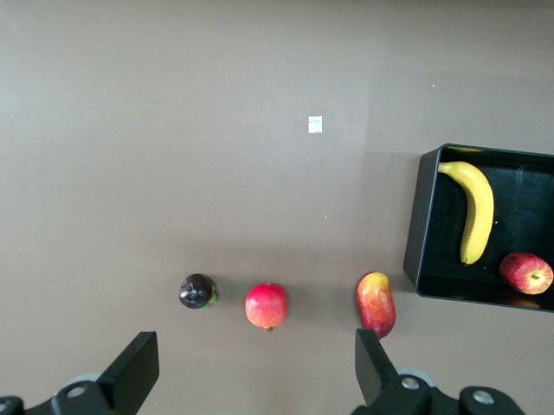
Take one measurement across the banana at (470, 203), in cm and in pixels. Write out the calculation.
Real span ≈ 16.5 cm
Edge pixels: (460, 161), (483, 253)
Span in pixels = sqrt((483 - 460)^2 + (253 - 161)^2) = 95 px
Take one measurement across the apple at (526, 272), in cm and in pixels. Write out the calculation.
Real span ≈ 6.7 cm
Edge pixels: (514, 288), (538, 257)
Span in pixels = sqrt((538 - 514)^2 + (288 - 257)^2) = 39 px
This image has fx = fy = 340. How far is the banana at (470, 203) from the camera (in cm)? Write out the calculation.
Depth = focal length * real span / span in pixels = 340 * 16.5 / 95 = 59.1 cm
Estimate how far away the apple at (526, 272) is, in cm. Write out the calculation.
Depth = focal length * real span / span in pixels = 340 * 6.7 / 39 = 58.4 cm
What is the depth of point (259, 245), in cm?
63.2
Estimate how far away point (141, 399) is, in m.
0.13
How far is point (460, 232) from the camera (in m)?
0.61
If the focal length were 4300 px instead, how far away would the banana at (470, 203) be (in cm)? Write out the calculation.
Depth = focal length * real span / span in pixels = 4300 * 16.5 / 95 = 746.8 cm
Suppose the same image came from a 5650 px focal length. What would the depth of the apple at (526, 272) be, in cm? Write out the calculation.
Depth = focal length * real span / span in pixels = 5650 * 6.7 / 39 = 970.6 cm
